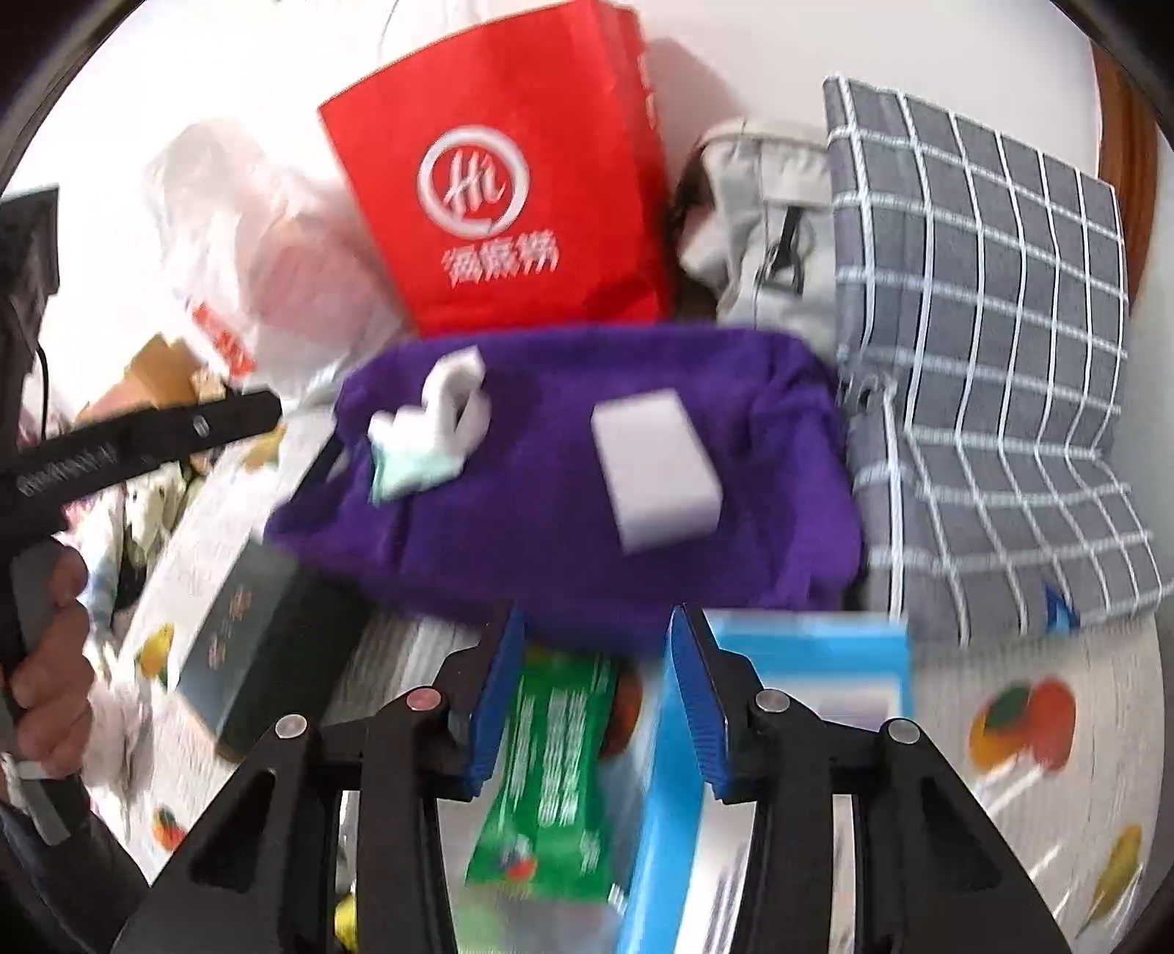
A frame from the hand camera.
With y measured upward from the image's bottom edge, which of the green packet at column 544, row 836 or the white sponge block at column 658, row 468 comes first when sorting by y ascending?
A. the green packet
B. the white sponge block
Answer: A. the green packet
If the green packet at column 544, row 836 and the white sponge block at column 658, row 468 were towed in a line straight toward the camera, would the white sponge block at column 658, row 468 be in front?
A. yes
B. no
Answer: B. no
Suppose we store range-from-camera for the green packet at column 544, row 836 and the white sponge block at column 658, row 468. Which gets the minimum of the two ranges, the green packet at column 544, row 836 or the white sponge block at column 658, row 468?
A. the white sponge block
B. the green packet
Answer: B. the green packet
If I'm setting the purple cloth tray at column 523, row 528 down, will it need less room than the white sponge block at column 658, row 468?
A. yes
B. no
Answer: B. no
If the items were numbered upward starting from the bottom of the picture, which of the green packet at column 544, row 836 or the white sponge block at column 658, row 468 gets the smaller number?
A. the green packet
B. the white sponge block
Answer: A. the green packet
If a slot were cut just big enough for the white sponge block at column 658, row 468 to pass through lying flat, could the purple cloth tray at column 523, row 528 also pass through it?
A. no
B. yes
Answer: A. no
